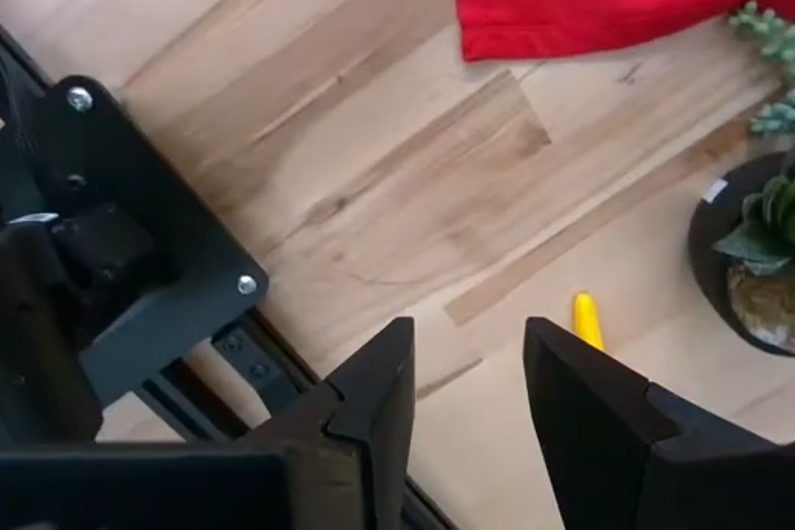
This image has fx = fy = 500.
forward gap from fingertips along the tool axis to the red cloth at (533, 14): 6 in
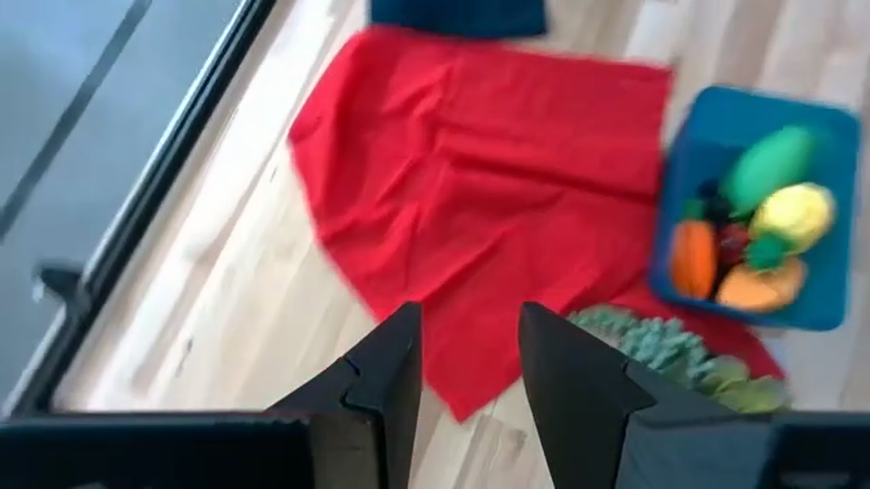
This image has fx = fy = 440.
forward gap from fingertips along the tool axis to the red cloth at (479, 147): 14 in
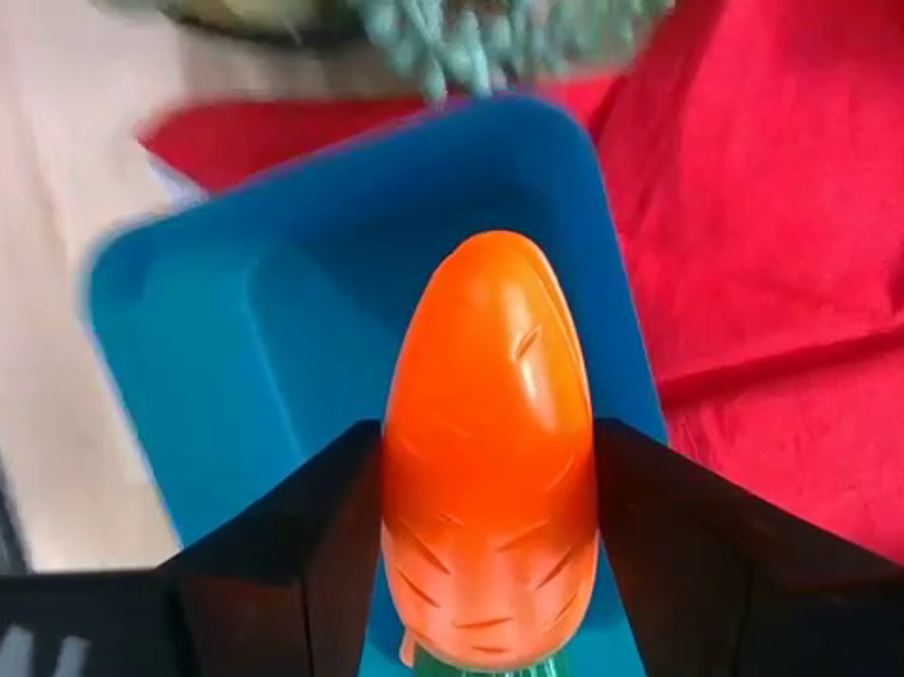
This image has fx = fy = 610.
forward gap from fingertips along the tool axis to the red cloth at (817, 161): 4 in
